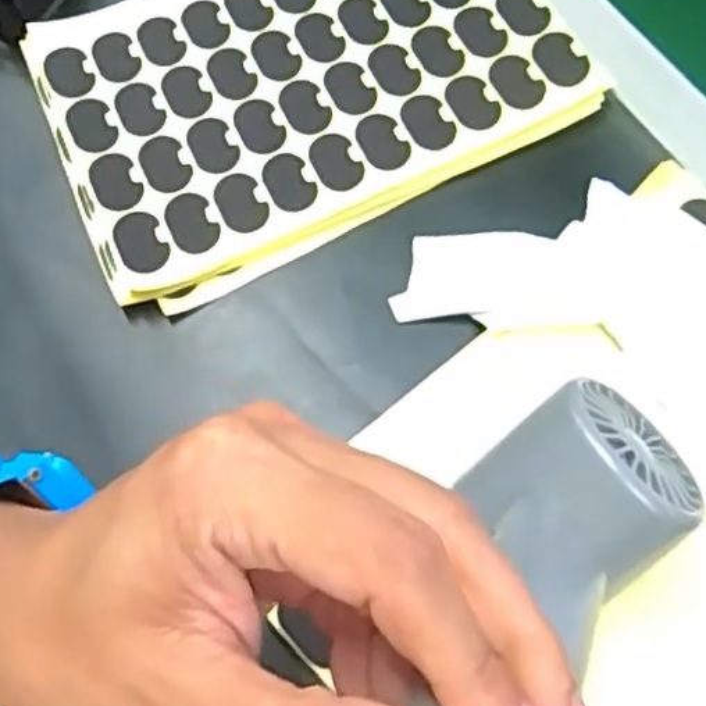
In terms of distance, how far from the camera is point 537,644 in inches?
6.68

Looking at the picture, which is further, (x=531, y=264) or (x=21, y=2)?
(x=21, y=2)

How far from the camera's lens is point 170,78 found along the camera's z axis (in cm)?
39.0

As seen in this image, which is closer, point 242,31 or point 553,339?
point 553,339

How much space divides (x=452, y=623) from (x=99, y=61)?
12.83 inches

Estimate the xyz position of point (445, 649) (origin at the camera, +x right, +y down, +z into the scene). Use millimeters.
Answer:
(16, 50, 157)

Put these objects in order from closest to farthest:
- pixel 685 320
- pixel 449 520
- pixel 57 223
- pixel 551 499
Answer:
pixel 449 520 < pixel 551 499 < pixel 685 320 < pixel 57 223

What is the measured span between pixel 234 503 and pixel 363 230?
220 mm

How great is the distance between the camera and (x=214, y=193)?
1.213 feet

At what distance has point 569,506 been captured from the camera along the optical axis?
0.254m

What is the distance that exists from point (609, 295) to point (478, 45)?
0.442 feet

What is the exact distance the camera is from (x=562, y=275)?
13.35 inches

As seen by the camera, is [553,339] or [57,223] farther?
[57,223]

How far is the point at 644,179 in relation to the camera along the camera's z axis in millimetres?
356

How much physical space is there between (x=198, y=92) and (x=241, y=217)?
0.069 m

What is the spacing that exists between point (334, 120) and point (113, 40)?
0.115 metres

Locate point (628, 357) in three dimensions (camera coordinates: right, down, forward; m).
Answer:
(0.103, 0.001, 0.330)

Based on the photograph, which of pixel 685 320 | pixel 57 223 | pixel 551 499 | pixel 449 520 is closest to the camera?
pixel 449 520

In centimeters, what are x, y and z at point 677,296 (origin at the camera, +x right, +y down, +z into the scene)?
(12.4, -2.2, 33.6)

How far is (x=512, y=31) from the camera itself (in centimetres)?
38.5

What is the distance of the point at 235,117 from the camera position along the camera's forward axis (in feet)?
1.256

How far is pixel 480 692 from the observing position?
15.7 centimetres

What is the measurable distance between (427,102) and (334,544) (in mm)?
264
